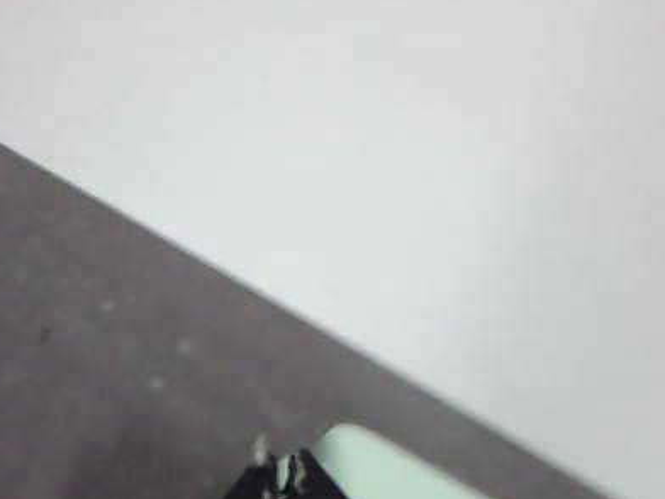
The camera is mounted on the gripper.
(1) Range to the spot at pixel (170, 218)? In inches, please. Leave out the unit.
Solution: 28.5
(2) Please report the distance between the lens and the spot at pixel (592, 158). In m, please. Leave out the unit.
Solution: 0.756
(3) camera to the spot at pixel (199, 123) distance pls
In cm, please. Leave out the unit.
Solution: 69.8
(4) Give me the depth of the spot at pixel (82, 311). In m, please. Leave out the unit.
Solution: 0.502
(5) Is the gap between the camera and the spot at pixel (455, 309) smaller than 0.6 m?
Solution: no
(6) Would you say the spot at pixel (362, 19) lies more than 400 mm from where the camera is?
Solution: yes
